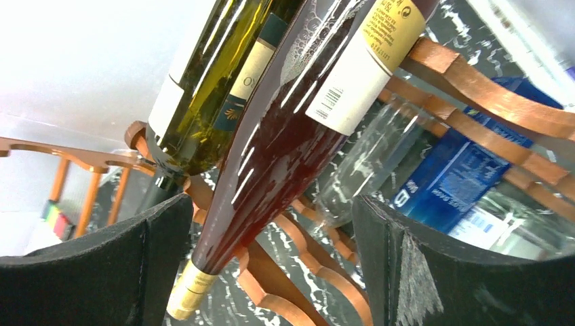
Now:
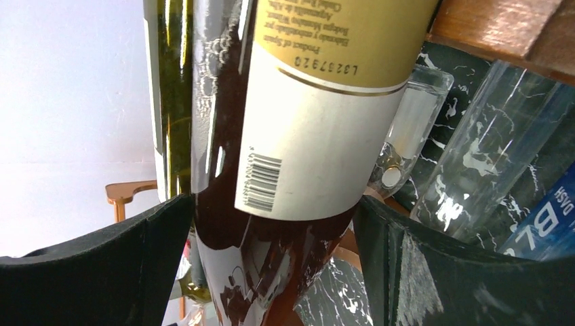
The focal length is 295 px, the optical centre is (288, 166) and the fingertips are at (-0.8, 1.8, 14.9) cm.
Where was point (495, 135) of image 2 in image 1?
[376, 151]
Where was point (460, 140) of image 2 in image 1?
[354, 151]
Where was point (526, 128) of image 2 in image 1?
[393, 149]
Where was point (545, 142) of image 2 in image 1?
[402, 158]
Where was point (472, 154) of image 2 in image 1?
[361, 161]
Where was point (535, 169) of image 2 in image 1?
[395, 174]
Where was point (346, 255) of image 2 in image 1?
[280, 220]
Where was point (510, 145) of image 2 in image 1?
[384, 158]
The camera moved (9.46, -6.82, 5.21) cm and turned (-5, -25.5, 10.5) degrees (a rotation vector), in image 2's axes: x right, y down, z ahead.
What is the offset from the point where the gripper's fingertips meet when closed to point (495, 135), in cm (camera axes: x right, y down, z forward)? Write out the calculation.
Match in image 1: (376, 151)
Lens distortion: small
With the camera's turn undone = (376, 151) rotated by (5, 25.5, -10.5) degrees = (547, 81)
Disparity in y = 81 - 135 = -54 px
Pixels from centre = 81 - 166 = -85 px
Depth = (focal length * move down - pixels from centre * move ahead) / disparity = (295 * (-6.82) - (-85) * 5.21) / (-54) = (-2011.9 - (-442.85)) / (-54) = -1569.05 / (-54) = 29.1 cm
Right of the camera ~ 20.7 cm
Down from the camera ~ -3.1 cm
From the fingertips = (right, down, depth) - fingertips = (20.7, -3.1, 29.1) - (-0.8, 1.8, 14.9) = (21.5, -4.9, 14.2) cm
Would closing now pinch that exact spot? no
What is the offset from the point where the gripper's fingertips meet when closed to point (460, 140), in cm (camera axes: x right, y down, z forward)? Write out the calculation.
Match in image 1: (354, 151)
Lens distortion: small
With the camera's turn undone = (354, 151) rotated by (5, 25.5, -10.5) degrees = (512, 89)
Disparity in x = 512 - 460 = 52 px
Pixels from centre = 512 - 288 = 224 px
Depth = (focal length * move right - pixels from centre * move ahead) / disparity = (295 * 9.46 - 224 * 5.21) / 52 = (2790.7 - 1167.04) / 52 = 1623.66 / 52 = 31.2 cm
Right of the camera ~ 18.4 cm
Down from the camera ~ -2.8 cm
From the fingertips = (right, down, depth) - fingertips = (18.4, -2.8, 31.2) - (-0.8, 1.8, 14.9) = (19.2, -4.6, 16.3) cm
Would closing now pinch that exact spot? no
